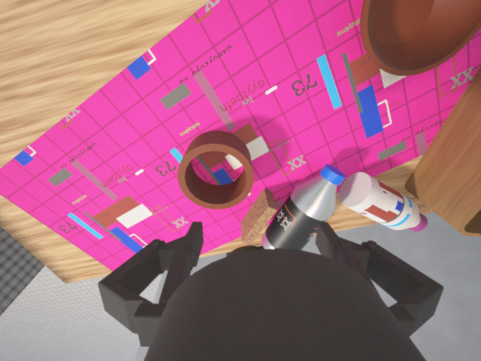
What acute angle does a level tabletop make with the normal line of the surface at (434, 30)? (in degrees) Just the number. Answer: 38
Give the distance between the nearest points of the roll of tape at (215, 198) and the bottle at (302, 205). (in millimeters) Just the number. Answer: 64
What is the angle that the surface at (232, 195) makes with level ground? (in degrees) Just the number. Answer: 89
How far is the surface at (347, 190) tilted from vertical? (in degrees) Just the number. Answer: 0
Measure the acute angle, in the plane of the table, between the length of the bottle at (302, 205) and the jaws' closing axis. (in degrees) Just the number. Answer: 65
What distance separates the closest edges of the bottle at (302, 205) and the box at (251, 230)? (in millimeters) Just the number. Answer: 16
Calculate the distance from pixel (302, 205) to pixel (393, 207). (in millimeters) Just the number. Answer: 125
